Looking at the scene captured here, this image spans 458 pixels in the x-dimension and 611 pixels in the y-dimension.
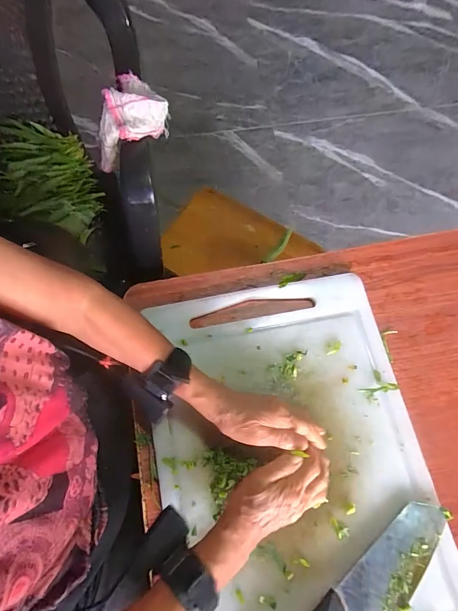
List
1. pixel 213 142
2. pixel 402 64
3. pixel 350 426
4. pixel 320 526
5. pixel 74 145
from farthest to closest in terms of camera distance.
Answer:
pixel 402 64 → pixel 213 142 → pixel 74 145 → pixel 350 426 → pixel 320 526

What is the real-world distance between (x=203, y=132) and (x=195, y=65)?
30.0 cm

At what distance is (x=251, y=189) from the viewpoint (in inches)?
47.67

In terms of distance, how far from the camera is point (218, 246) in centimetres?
85.7

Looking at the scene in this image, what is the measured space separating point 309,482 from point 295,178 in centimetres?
105.7

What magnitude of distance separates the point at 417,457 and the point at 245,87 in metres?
1.314

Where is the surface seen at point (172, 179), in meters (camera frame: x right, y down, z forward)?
(-0.191, -0.414, 1.185)

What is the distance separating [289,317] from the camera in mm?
526

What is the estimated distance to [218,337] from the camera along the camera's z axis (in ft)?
1.672

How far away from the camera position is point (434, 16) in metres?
1.485

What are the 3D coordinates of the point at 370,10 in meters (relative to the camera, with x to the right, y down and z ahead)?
(0.533, -1.124, 1.485)

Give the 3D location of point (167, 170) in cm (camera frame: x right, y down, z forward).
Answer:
(-20.8, -44.0, 118.3)

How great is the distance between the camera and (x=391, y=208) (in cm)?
120.3

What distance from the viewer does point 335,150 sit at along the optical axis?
1.265 m

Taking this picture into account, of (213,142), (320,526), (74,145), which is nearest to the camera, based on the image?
(320,526)

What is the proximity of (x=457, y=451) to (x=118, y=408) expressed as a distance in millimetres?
508

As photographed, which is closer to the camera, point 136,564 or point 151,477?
point 136,564

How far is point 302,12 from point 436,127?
679 millimetres

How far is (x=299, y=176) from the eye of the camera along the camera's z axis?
123.2cm

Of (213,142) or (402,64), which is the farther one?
(402,64)

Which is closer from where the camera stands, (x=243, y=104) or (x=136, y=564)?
(x=136, y=564)

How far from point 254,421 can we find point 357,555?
213mm

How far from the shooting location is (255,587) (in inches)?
15.54
